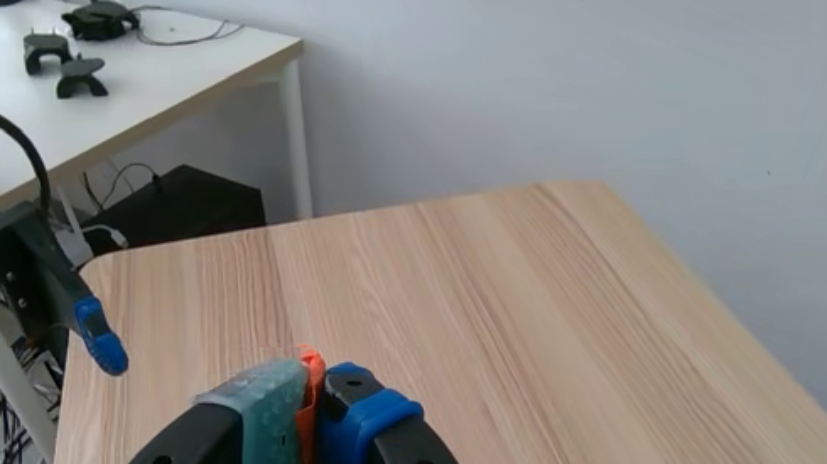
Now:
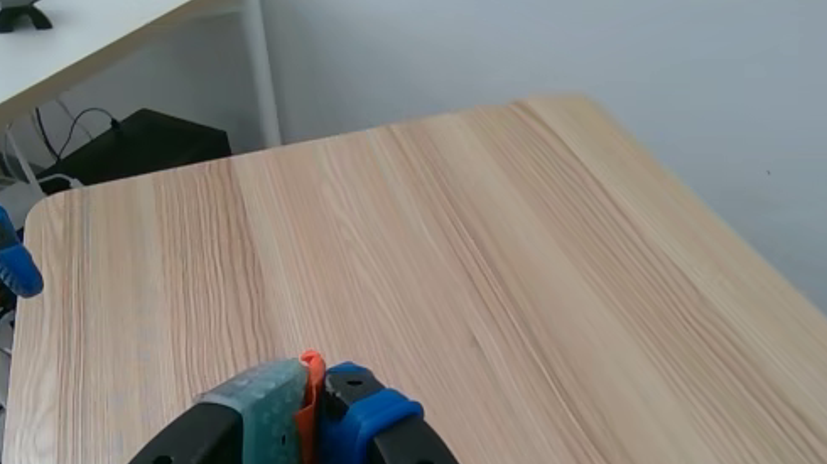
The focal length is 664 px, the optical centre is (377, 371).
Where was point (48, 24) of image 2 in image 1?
[104, 91]
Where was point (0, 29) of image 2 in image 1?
[60, 95]
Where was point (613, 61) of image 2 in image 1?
[629, 146]
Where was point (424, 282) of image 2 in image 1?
[443, 356]
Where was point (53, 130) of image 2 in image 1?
[97, 181]
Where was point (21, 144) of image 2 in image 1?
[65, 190]
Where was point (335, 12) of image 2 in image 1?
[369, 87]
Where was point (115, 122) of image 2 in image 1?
[156, 177]
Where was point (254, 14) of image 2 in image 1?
[292, 85]
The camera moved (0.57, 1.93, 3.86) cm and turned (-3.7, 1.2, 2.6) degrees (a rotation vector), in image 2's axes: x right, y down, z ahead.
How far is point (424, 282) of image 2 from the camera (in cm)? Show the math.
Match in image 1: (443, 356)
Lens distortion: small
With the camera's turn undone = (443, 356) rotated by (3.7, -1.2, -2.6) degrees = (427, 310)
Shift in y = 310 - 282 = 28 px
Pixels from centre = 310 - 371 = -61 px
Depth = (focal length · move down - pixels from centre · move ahead) / shift = (664 · 1.93 - (-61) · 3.86) / 28 = (1281.52 - (-235.46)) / 28 = 1516.98 / 28 = 54.2 cm
